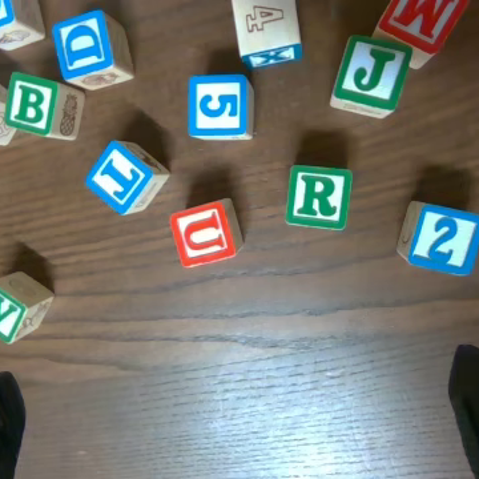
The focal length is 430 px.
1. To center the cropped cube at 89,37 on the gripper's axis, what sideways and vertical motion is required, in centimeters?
Left by 7 centimeters, then up by 7 centimeters
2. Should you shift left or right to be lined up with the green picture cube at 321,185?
Right
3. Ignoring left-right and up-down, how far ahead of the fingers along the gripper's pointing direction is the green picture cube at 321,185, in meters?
0.13 meters
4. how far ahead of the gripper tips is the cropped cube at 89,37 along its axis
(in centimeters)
18 centimeters
